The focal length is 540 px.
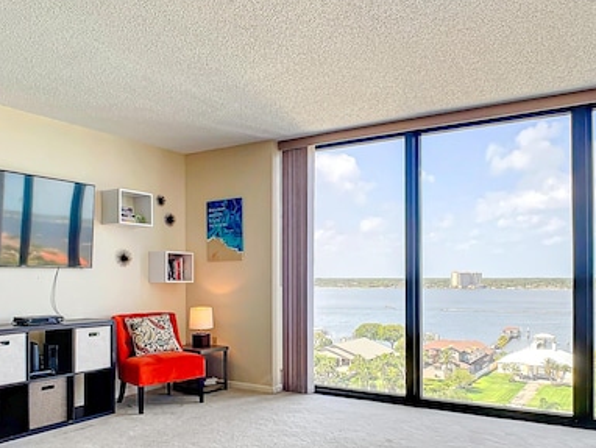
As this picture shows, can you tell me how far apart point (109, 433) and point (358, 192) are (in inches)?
120

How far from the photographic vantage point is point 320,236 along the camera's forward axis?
544cm

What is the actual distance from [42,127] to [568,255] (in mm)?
4392

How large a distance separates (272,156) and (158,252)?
150 centimetres

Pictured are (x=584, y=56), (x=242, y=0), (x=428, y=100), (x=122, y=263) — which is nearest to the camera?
(x=242, y=0)

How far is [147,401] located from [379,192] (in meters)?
2.90

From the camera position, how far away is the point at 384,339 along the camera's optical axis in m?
4.97

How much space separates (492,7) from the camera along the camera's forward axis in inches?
112

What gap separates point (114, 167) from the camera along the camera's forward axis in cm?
529

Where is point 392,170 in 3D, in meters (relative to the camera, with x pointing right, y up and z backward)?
(0.87, 0.48, -5.12)

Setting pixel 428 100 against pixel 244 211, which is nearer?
pixel 428 100

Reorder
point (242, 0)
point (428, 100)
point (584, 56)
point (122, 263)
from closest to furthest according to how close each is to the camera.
point (242, 0)
point (584, 56)
point (428, 100)
point (122, 263)

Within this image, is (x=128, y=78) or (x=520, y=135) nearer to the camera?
(x=128, y=78)

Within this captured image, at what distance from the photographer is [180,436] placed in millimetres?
3723

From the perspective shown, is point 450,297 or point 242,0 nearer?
point 242,0

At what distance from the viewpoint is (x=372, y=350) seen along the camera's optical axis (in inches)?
199

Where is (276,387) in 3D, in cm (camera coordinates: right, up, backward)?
(-21, -162, -523)

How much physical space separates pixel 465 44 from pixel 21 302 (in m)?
3.81

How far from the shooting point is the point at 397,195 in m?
5.06

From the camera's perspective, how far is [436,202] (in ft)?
15.9

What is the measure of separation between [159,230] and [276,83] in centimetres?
243

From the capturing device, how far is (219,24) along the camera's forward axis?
3.02m

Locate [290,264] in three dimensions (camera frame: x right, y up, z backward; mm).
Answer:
(-70, -408, -5323)
